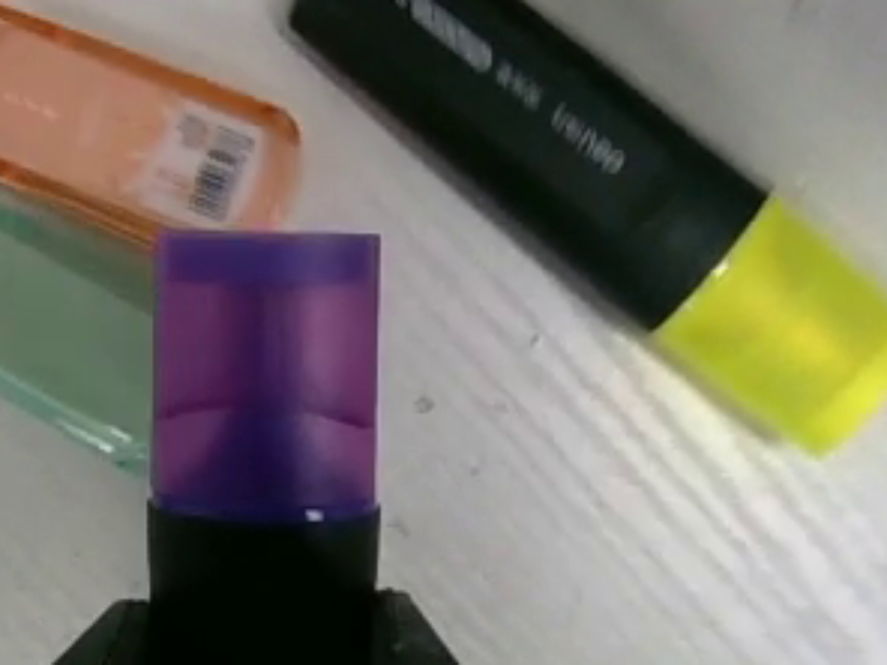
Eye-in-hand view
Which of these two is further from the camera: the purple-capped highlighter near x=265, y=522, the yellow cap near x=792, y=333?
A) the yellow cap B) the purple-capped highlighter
A) the yellow cap
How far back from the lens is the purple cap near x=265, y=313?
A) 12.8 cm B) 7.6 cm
A) 12.8 cm
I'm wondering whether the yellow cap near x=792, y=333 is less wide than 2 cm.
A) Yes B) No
B) No
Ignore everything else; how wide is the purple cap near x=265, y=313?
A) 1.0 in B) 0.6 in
A) 1.0 in
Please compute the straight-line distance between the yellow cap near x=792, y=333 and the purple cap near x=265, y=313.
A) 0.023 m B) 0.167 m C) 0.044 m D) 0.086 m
D) 0.086 m
